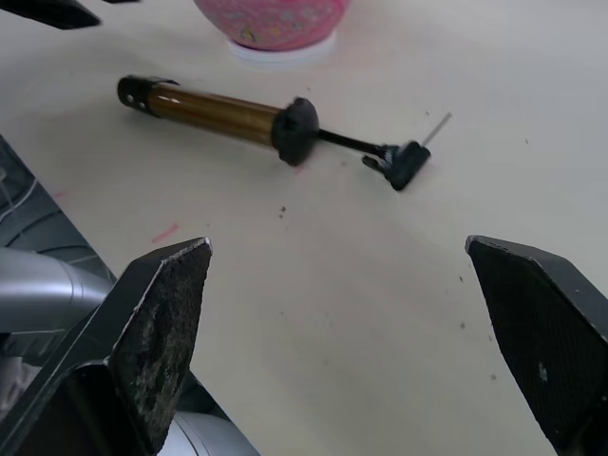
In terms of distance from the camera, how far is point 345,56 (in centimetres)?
36.5

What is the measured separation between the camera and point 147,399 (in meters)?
0.064

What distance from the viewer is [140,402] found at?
61mm

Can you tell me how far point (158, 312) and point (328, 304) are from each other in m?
0.129

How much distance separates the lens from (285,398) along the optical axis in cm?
16.1

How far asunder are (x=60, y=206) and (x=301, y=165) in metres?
0.170

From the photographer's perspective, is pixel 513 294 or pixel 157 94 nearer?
pixel 513 294

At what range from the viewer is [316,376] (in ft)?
0.544

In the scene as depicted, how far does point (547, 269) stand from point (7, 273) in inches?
17.93

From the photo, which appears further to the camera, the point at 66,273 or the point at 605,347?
the point at 66,273

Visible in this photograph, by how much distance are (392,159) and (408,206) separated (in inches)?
1.27

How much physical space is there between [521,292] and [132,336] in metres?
0.077

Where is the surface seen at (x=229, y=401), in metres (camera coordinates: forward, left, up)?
(0.163, 0.033, -0.078)

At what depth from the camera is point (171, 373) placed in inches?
2.87

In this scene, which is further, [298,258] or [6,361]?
[6,361]

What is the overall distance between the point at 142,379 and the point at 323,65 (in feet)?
1.143

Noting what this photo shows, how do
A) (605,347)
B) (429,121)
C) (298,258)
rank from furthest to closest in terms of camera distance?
(429,121) → (298,258) → (605,347)

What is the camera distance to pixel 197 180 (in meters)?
0.260

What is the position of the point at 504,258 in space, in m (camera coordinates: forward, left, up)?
(0.085, -0.046, -0.008)

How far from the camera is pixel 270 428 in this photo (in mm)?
153

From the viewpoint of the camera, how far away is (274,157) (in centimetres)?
27.3

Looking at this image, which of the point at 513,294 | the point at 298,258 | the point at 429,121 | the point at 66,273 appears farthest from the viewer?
the point at 66,273

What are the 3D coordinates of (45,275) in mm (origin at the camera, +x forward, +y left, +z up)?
(396, 282, -54)
